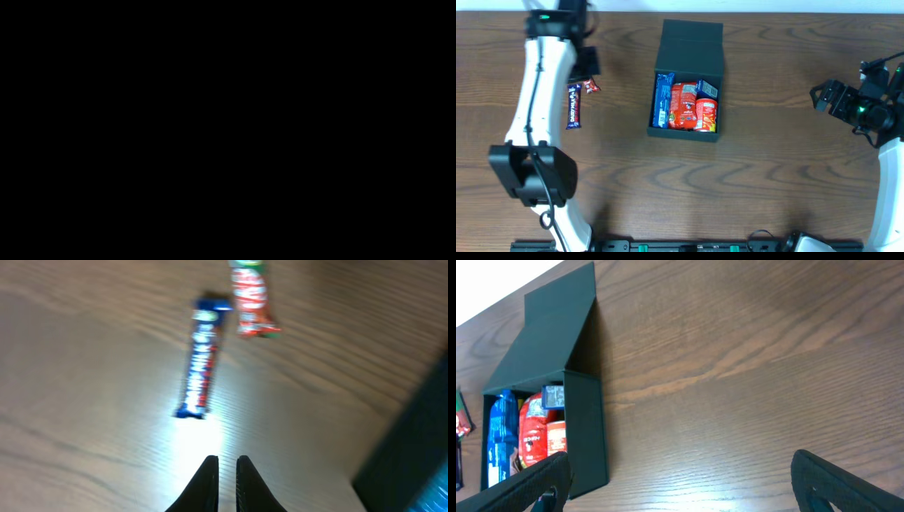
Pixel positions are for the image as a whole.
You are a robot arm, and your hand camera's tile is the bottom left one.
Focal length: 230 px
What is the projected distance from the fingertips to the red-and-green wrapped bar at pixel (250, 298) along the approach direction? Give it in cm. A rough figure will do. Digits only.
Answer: 19
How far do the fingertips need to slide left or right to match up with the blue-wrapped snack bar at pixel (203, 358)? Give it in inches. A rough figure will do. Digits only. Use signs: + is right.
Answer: -1
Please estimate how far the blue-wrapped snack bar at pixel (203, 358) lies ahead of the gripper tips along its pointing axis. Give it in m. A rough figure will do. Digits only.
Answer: 0.18
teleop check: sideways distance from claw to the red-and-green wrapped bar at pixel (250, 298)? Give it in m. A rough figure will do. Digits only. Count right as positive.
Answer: 0.03
